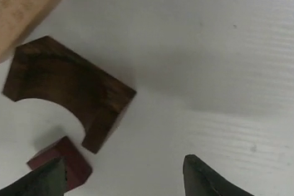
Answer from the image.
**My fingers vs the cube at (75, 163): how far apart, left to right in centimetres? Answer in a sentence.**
Measured left/right from the fingertips, the cube at (75, 163) sits 3.1 centimetres to the left.

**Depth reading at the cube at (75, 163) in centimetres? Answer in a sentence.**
From the look of it, the cube at (75, 163) is 20.2 centimetres from the camera.

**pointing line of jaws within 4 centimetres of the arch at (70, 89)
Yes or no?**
yes

